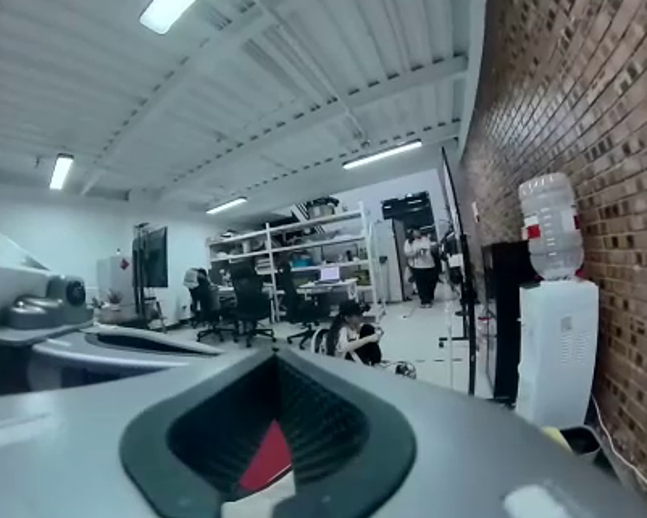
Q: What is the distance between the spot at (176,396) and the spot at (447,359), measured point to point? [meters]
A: 2.72 m
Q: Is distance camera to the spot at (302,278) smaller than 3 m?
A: no
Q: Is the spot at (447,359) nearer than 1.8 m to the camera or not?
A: no
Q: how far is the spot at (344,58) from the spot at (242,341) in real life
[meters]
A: 3.91 m
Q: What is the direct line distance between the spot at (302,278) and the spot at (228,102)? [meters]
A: 3.09 m
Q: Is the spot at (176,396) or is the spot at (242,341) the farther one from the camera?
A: the spot at (242,341)
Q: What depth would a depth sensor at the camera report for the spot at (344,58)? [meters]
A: 1.91 m
